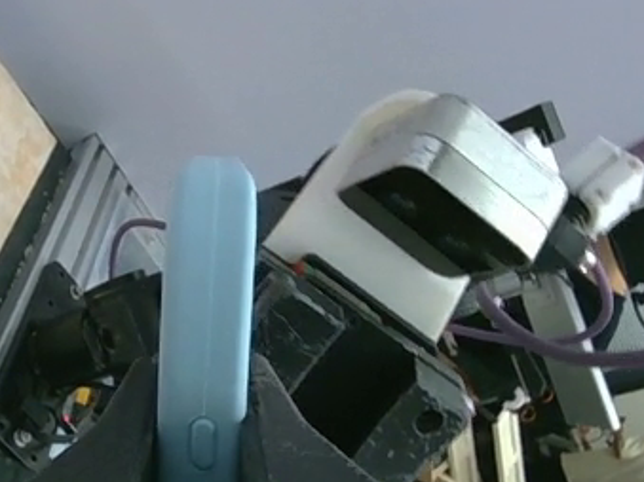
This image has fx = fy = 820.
the spot at 202,112 depth from viewpoint ... 87.6 cm.
camera depth of the spot at 76,298 ... 73.2 cm.
the spot at 437,23 distance to camera ... 81.9 cm.
the spot at 265,414-the spot at 272,12 closer to camera ... The spot at 265,414.
the spot at 14,192 camera depth ... 71.8 cm.
the spot at 73,200 z-depth ... 79.8 cm.
the spot at 265,414 distance from the spot at 437,23 ... 75.4 cm.
